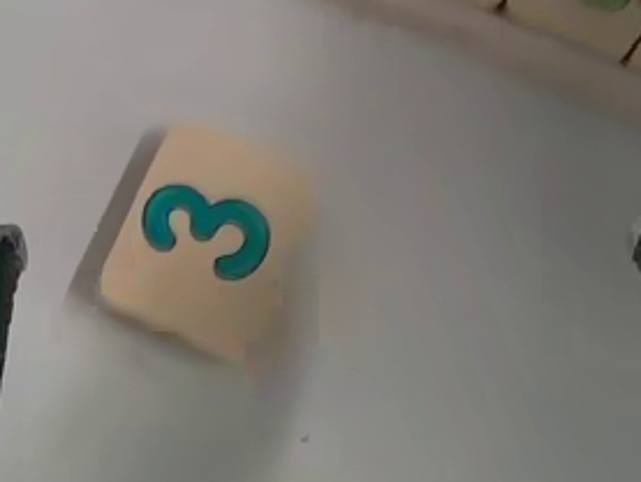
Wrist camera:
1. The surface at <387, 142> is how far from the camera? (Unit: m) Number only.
0.169
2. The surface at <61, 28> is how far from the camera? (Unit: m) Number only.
0.162
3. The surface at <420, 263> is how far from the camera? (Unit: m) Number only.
0.161
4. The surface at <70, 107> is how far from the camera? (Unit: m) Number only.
0.156
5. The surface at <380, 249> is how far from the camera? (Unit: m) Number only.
0.160
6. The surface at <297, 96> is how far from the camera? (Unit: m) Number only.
0.169
